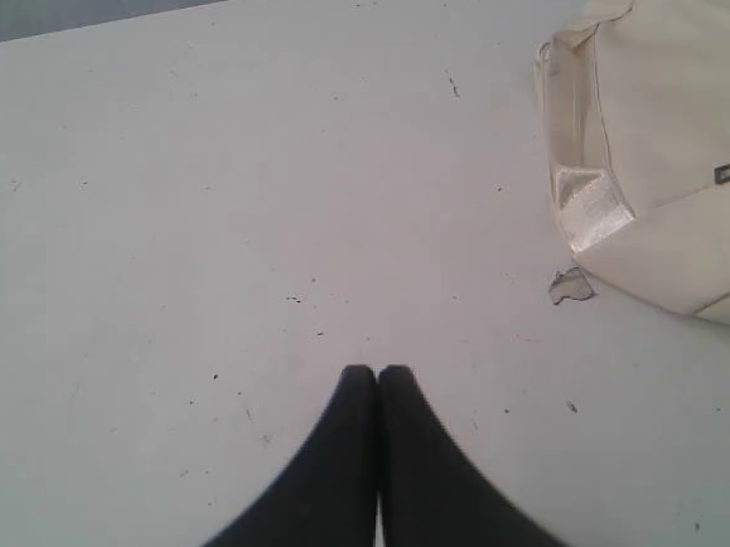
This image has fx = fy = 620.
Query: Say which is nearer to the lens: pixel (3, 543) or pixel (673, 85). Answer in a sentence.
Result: Measured from the camera, the closer of pixel (3, 543) and pixel (673, 85) is pixel (3, 543).
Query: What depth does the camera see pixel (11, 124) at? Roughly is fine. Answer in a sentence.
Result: The range from the camera to pixel (11, 124) is 20in.
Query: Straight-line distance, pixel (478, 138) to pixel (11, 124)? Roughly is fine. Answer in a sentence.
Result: The vector from pixel (478, 138) to pixel (11, 124) has a length of 15in.
